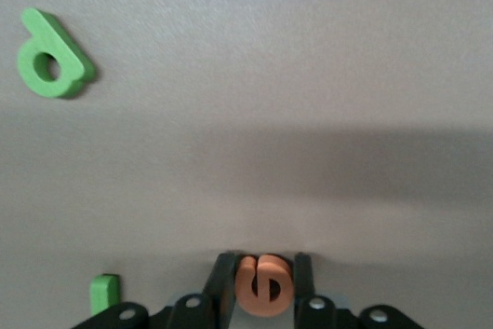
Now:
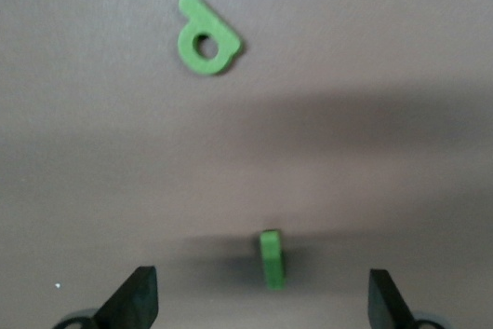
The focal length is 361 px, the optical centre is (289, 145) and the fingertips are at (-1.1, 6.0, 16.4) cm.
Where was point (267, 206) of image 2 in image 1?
[107, 248]
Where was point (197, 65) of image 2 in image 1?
[36, 86]
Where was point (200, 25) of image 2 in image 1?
[42, 43]
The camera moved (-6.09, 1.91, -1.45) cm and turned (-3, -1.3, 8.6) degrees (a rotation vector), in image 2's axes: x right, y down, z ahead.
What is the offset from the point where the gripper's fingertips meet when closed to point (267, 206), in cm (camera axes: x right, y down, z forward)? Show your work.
Same point in image 1: (107, 248)
Lens distortion: small
Without the rotation = (107, 248) rotated by (3, 1.3, -8.6) degrees = (135, 252)
Disparity in x = 135 - 267 = -132 px
Pixels from centre = 135 - 289 = -154 px
Depth = (focal length * move right - pixels from centre * move ahead) / disparity = (361 * (-6.09) - (-154) * (-1.45)) / (-132) = (-2198.49 - 223.3) / (-132) = -2421.79 / (-132) = 18.3 cm
Right of the camera = (x - centre x) * depth / focal length = (267 - 289) * 18.3 / 361 = -1.1 cm
Down from the camera = (y - centre y) * depth / focal length = (206 - 145) * 18.3 / 361 = 3.1 cm
Offset = (right, down, depth) - fingertips = (-1.1, 3.1, 18.3) - (-1.1, 6.0, 16.4) = (0.0, -2.9, 1.9) cm
Would the fingertips close on that exact spot? no
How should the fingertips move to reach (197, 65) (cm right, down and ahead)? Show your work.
Same point in image 1: (36, 86)
Lens distortion: small
Without the rotation = (36, 86) rotated by (3, 1.3, -8.6) degrees = (39, 105)
Disparity in x = 39 - 197 = -158 px
Pixels from centre = 39 - 289 = -250 px
Depth = (focal length * move right - pixels from centre * move ahead) / disparity = (361 * (-6.09) - (-250) * (-1.45)) / (-158) = (-2198.49 - 362.5) / (-158) = -2560.99 / (-158) = 16.2 cm
Right of the camera = (x - centre x) * depth / focal length = (197 - 289) * 16.2 / 361 = -4.1 cm
Down from the camera = (y - centre y) * depth / focal length = (65 - 145) * 16.2 / 361 = -3.6 cm
Offset = (right, down, depth) - fingertips = (-4.1, -3.6, 16.2) - (-1.1, 6.0, 16.4) = (-3.0, -9.6, -0.2) cm
Would the fingertips close on that exact spot? no
